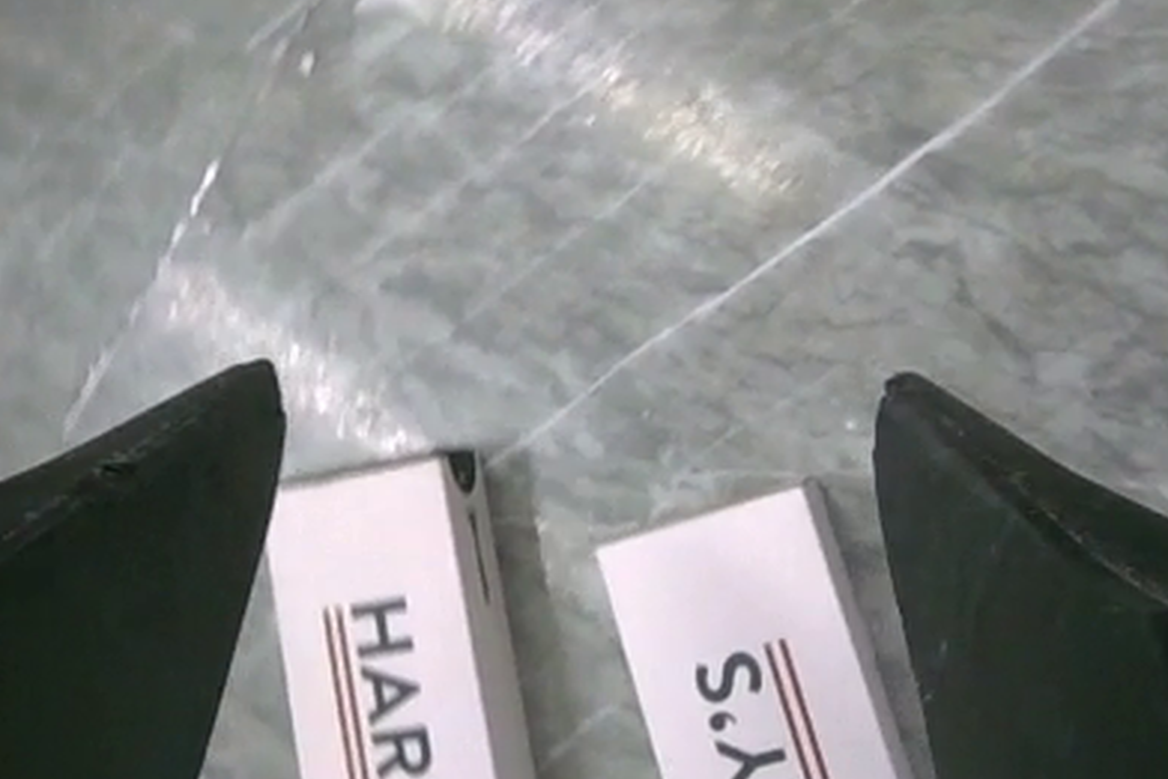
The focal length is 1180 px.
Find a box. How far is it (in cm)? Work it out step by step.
Location: (386, 583)
Edges: (297, 745), (522, 710)
Span in pixels = √((522 - 297)² + (745 - 710)²) = 228 px
True span ≈ 6.1 cm
Depth = focal length × true span / span in pixels = 1180 × 6.1 / 228 = 31.6 cm
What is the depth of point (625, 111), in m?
0.347
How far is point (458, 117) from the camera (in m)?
0.361
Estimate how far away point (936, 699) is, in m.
0.121
